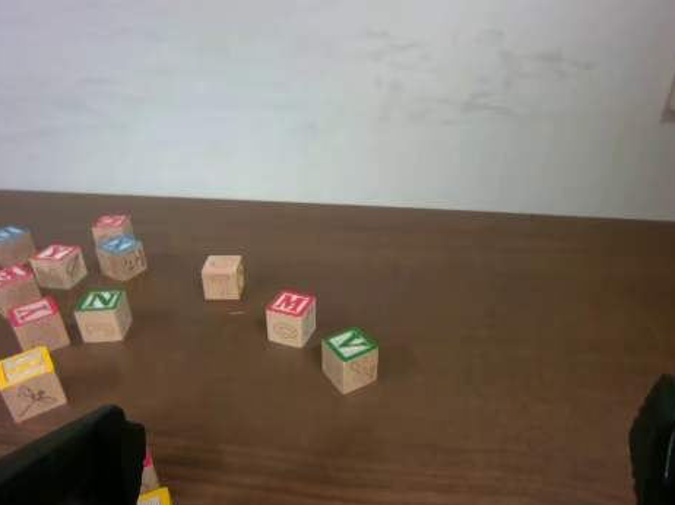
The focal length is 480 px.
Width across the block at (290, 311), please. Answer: 3.8cm
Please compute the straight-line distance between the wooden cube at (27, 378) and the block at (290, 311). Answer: 17.6cm
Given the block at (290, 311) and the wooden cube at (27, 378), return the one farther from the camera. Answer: the block
